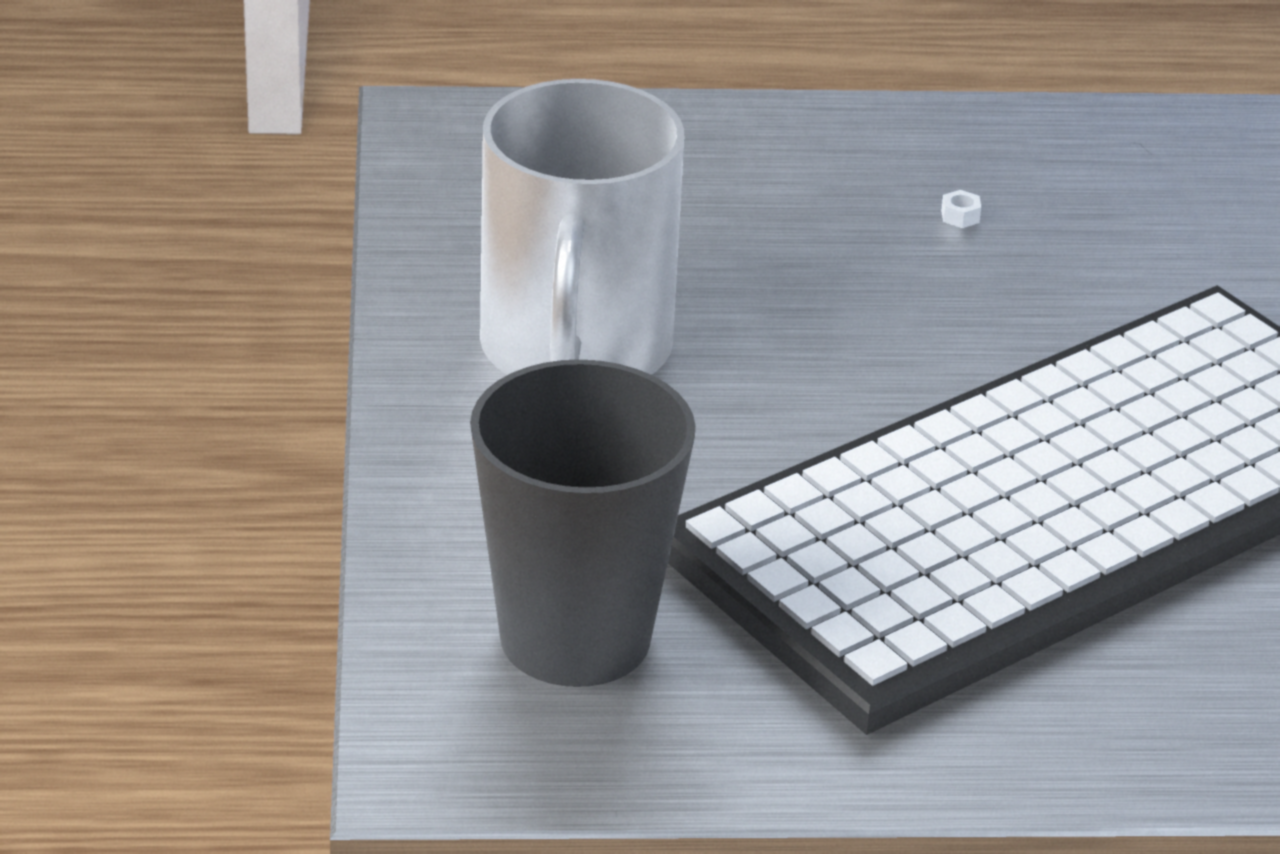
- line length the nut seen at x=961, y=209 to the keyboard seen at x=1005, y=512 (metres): 0.23
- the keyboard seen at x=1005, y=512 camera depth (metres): 1.27
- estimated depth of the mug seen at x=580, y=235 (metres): 1.29
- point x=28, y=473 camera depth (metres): 2.35
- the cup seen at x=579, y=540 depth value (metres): 1.16
